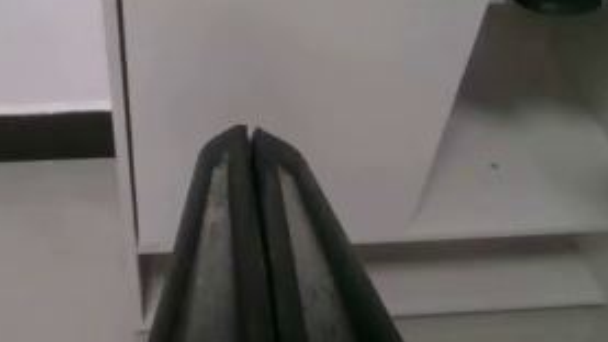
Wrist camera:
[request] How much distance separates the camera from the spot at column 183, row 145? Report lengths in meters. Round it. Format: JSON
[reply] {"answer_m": 0.47}
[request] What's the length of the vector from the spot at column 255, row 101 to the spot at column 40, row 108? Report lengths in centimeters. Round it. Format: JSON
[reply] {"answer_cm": 34}
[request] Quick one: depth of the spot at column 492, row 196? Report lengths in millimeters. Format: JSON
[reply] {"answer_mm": 633}
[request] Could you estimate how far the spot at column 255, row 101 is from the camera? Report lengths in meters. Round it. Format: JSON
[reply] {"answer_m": 0.45}
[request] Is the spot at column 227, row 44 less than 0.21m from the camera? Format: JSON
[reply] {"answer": false}
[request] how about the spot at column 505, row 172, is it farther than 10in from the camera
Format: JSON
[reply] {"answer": true}
